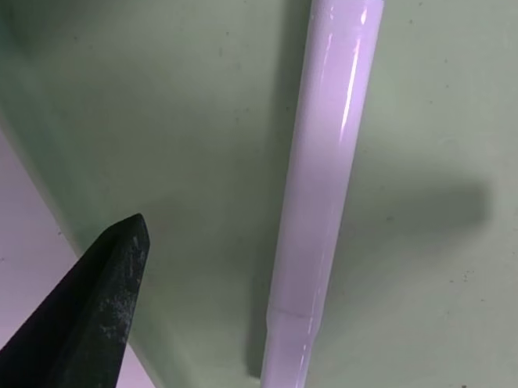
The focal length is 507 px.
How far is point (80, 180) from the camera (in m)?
0.14
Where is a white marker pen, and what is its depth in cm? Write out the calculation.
Location: (320, 188)
Edge pixels: (286, 183), (347, 192)
Apparent size = sqrt((347 - 286)^2 + (192 - 183)^2) = 62 px
Real size: about 1.6 cm
Distance from the camera = focal length * real size / apparent size = 507 * 1.6 / 62 = 13.1 cm
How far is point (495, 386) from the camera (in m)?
0.17
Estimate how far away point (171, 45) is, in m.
0.13
